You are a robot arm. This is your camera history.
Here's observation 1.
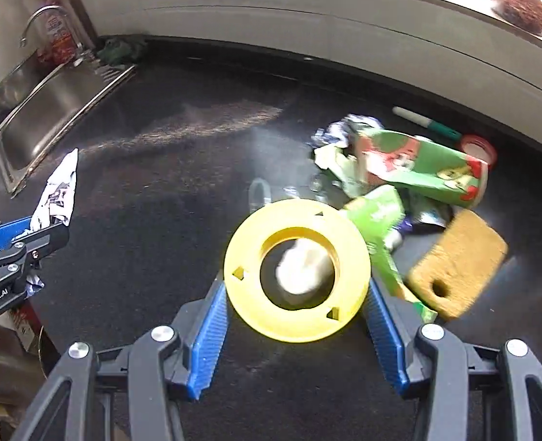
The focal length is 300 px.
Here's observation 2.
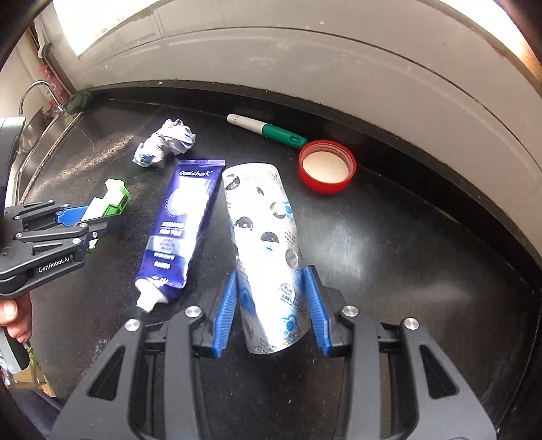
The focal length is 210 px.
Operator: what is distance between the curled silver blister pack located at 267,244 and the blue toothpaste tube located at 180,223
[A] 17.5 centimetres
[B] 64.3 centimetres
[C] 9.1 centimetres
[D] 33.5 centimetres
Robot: C
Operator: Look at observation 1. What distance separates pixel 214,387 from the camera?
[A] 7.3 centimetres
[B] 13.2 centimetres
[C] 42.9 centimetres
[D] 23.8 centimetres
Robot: D
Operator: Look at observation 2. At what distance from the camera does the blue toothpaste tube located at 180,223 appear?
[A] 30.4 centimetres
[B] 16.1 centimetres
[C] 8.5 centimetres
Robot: B
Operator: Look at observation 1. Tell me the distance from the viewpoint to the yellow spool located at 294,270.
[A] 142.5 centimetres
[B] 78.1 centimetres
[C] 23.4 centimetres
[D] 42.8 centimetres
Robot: C
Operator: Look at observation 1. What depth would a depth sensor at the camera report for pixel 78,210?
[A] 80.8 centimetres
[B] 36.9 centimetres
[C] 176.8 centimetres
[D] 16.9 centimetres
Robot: B
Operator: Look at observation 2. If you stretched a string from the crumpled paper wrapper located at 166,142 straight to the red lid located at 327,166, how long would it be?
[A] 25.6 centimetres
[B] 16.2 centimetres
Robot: B
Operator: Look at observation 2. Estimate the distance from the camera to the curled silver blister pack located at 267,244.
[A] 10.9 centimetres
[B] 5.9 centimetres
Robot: A
